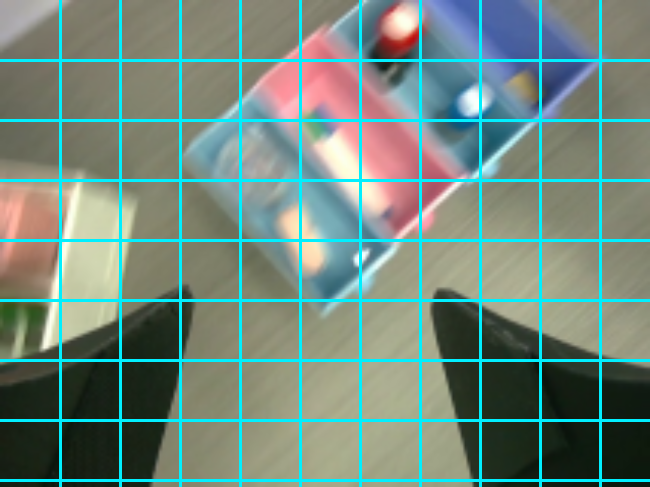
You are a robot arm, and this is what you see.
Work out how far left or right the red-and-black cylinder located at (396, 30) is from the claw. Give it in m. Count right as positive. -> 0.061
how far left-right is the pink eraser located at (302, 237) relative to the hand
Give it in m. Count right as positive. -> -0.015
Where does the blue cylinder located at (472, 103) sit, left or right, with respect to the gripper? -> right
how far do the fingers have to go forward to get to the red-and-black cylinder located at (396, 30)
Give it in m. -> 0.247
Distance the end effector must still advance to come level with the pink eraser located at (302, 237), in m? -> 0.137
